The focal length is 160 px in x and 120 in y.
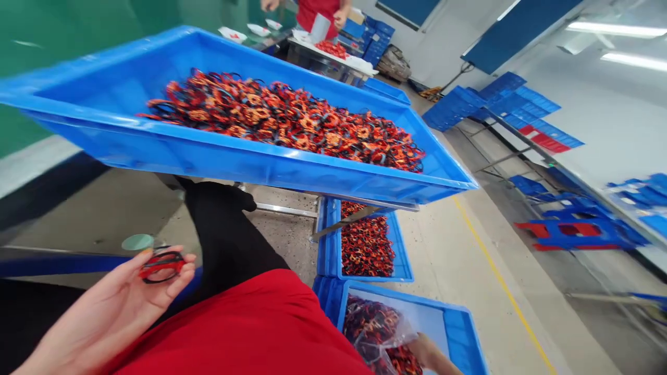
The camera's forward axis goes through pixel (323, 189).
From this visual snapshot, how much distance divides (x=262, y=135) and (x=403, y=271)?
100.0cm

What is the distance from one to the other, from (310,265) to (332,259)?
0.209 metres

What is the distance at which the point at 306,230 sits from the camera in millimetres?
1010

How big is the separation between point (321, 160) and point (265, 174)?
10.8 cm

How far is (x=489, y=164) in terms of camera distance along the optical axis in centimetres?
328.1

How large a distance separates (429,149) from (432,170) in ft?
0.254

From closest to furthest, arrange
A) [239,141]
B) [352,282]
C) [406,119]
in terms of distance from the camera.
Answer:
1. [239,141]
2. [406,119]
3. [352,282]

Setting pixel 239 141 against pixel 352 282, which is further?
pixel 352 282

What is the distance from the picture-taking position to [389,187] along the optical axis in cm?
32.6

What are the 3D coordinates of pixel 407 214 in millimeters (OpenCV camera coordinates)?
(729, 290, 1407)

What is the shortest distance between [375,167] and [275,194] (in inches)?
38.52

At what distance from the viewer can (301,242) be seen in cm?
96.1

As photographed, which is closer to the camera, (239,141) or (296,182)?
(239,141)

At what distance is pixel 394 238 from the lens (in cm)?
94.0

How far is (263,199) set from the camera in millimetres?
1129

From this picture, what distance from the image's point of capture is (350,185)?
0.316m

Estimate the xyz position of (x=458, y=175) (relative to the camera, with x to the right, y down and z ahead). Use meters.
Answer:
(0.282, -0.037, 0.339)

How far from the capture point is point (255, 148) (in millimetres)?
192

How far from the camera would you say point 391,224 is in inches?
38.67

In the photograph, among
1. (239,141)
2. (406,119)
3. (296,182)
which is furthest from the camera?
(406,119)

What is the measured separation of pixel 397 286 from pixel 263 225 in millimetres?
943

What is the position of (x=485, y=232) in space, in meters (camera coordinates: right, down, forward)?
(1.839, 0.651, 1.834)
